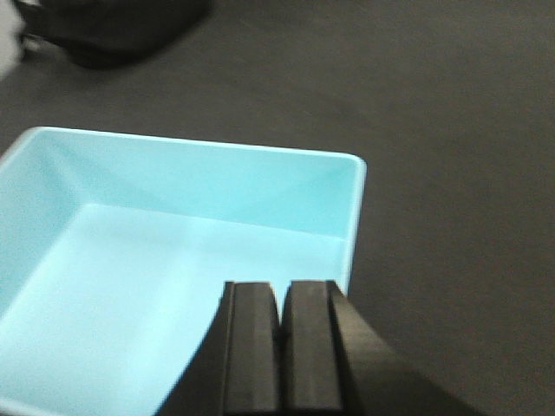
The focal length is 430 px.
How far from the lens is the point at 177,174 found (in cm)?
42.1

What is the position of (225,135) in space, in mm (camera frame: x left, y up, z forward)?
(67, 76, 561)

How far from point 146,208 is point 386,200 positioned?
25.9 cm

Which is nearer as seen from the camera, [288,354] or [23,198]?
[288,354]

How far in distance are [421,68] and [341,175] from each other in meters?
0.331

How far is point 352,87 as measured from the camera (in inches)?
23.78

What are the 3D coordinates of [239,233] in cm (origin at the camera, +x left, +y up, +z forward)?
(3.8, -4.0, 43.9)

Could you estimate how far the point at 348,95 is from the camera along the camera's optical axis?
0.591m

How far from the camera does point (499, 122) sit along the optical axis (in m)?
0.518

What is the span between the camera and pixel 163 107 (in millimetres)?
620

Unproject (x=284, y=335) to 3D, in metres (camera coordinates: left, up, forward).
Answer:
(-0.002, -0.030, 0.093)

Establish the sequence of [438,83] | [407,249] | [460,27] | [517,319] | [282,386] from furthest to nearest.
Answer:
[460,27]
[438,83]
[407,249]
[517,319]
[282,386]

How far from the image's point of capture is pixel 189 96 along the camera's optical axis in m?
0.631

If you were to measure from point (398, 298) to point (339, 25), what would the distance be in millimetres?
512

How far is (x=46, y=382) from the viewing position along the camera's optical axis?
0.362m

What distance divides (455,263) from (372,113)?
9.44 inches

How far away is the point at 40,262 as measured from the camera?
44.2cm

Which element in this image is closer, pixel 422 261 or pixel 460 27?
pixel 422 261

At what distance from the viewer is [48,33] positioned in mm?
643

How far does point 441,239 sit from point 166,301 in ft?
0.868

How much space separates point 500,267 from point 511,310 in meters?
0.043

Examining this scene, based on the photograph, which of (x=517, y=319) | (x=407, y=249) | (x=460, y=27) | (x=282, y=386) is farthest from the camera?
(x=460, y=27)

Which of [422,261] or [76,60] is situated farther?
[76,60]
